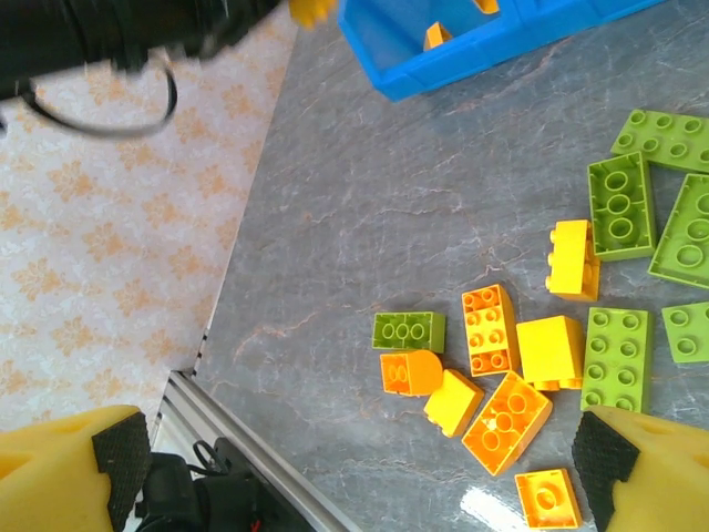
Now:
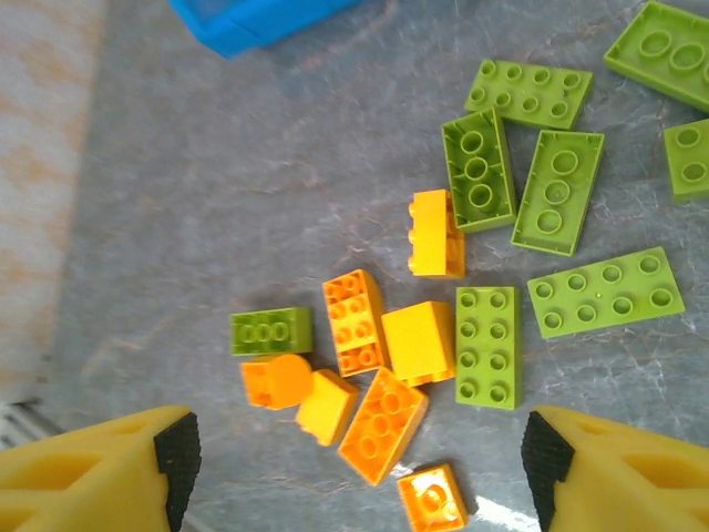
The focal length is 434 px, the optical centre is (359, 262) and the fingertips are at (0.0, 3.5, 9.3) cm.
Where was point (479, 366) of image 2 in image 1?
[606, 379]
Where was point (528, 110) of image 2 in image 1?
[676, 155]
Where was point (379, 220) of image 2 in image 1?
[518, 244]
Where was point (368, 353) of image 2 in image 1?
[499, 357]
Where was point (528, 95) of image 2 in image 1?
[677, 142]
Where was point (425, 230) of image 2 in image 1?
[563, 254]
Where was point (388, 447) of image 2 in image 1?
[509, 443]
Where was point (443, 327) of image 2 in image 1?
[573, 342]
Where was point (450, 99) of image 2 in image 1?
[597, 142]
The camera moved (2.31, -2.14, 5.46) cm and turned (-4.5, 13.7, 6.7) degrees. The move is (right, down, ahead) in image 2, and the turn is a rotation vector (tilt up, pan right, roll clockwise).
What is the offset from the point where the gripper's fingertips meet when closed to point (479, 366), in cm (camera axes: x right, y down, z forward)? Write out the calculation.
Match in image 1: (606, 379)
Lens distortion: small
Without the rotation = (606, 379) rotated by (4.5, -13.7, -6.7) degrees = (489, 313)
Parallax in y = 313 - 366 = -53 px
Pixels from centre = 313 - 262 = 51 px
Depth = (focal length · move down - pixels from centre · move ahead) / parallax = (434 · (-2.14) - 51 · 5.46) / (-53) = (-928.76 - 278.46) / (-53) = -1207.22 / (-53) = 22.8 cm
Right of the camera = (x - centre x) · depth / focal length = (479 - 359) · 22.8 / 434 = 6.3 cm
Down from the camera = (y - centre y) · depth / focal length = (366 - 262) · 22.8 / 434 = 5.5 cm
From the fingertips = (right, down, depth) - fingertips = (6.3, 5.5, 22.8) - (0.0, 3.5, 9.3) = (6.3, 2.0, 13.5) cm
Would the fingertips close on that exact spot? no
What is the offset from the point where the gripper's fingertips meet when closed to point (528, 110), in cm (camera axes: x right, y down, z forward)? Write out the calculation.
Match in image 1: (676, 155)
Lens distortion: small
Without the rotation = (676, 155) rotated by (4.5, -13.7, -6.7) degrees = (529, 107)
Parallax in y = 107 - 110 = -3 px, too small to triangulate
Depth ≈ 24.1 cm
Right of the camera = (x - centre x) · depth / focal length = (528 - 359) · 24.1 / 434 = 9.4 cm
Down from the camera = (y - centre y) · depth / focal length = (110 - 262) · 24.1 / 434 = -8.4 cm
From the fingertips = (right, down, depth) - fingertips = (9.4, -8.4, 24.1) - (0.0, 3.5, 9.3) = (9.4, -11.9, 14.8) cm
Would the fingertips close on that exact spot? no
